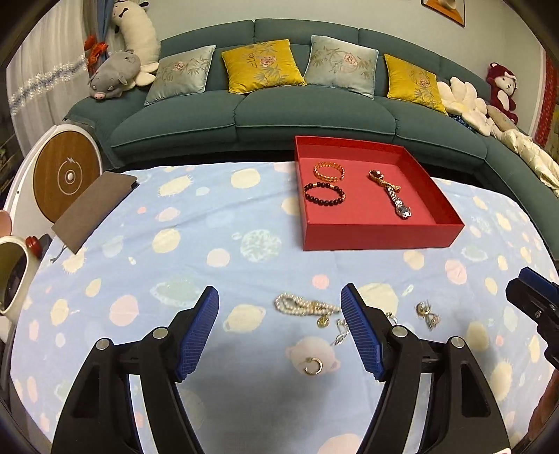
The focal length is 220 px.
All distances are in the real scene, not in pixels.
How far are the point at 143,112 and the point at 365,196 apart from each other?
1158mm

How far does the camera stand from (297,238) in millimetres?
280

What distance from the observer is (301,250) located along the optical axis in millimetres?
266

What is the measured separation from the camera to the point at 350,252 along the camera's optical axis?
0.26 metres

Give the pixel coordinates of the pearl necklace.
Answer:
(302, 305)

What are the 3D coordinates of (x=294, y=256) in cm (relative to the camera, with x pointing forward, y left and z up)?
(26.1, -1.7, -2.6)

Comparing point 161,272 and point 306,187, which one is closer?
point 161,272

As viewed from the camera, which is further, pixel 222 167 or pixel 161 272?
pixel 222 167

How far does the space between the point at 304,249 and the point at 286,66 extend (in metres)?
1.16

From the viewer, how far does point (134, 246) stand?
26.7cm

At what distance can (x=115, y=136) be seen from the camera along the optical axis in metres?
0.79

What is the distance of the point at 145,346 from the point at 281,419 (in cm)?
15.3

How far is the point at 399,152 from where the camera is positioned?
39.4 centimetres

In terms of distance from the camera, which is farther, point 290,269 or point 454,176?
point 454,176

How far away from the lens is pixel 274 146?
882mm

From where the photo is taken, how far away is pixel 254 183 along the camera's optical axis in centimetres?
36.1

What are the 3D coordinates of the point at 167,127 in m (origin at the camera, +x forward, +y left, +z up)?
(0.785, 0.504, 0.476)

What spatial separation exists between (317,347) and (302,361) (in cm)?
2.0
